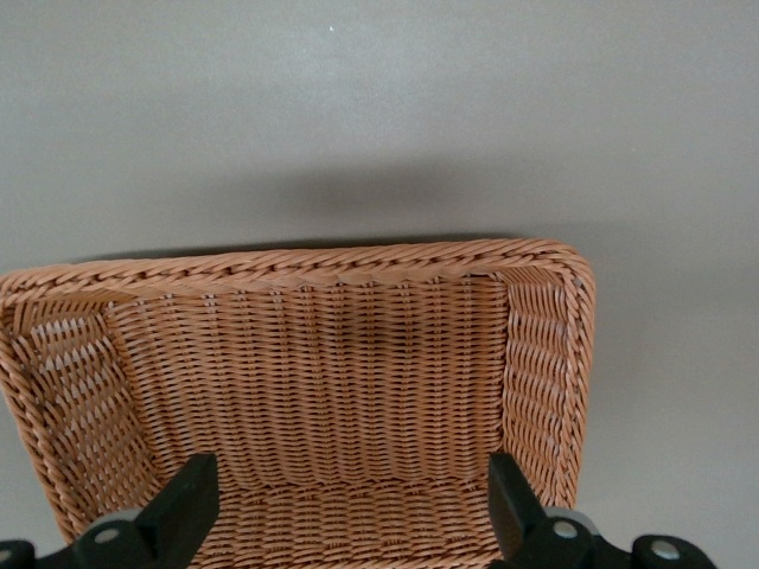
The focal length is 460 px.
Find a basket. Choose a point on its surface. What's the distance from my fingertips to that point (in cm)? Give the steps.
Where the fingertips would meet: at (354, 463), depth ≈ 16.4 cm
Basket: at (297, 262), depth ≈ 24.5 cm
Forward = object depth - fingertip depth = 24.5 - 16.4 = 8.1 cm
Right of the fingertips ≈ -3.6 cm
Down from the fingertips ≈ -7.7 cm
Total distance = √(forward² + right² + down²) = √(8.1² + (-3.6)² + (-7.7)²) = 11.7 cm
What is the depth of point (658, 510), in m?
0.396
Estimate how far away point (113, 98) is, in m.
0.272
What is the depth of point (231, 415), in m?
0.339
